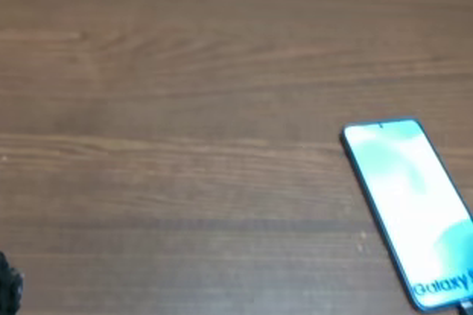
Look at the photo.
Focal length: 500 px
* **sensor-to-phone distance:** 37.3 cm
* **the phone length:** 15.6 cm
